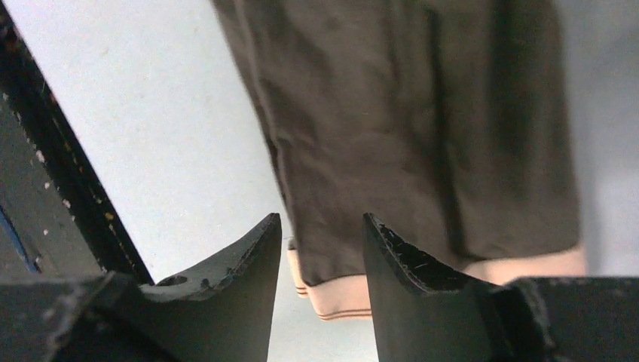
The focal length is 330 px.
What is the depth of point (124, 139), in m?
0.209
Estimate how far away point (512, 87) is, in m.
0.145
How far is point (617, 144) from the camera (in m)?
0.157
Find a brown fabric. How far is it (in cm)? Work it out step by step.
Location: (405, 88)
Edges: (267, 143), (565, 113)
Size in the image = √((565 - 267)² + (143 - 113)²) = 300 px
Real size ≈ 14.4 cm
Distance from the camera = focal length · real size / size in the image = 330 · 14.4 / 300 = 15.8 cm
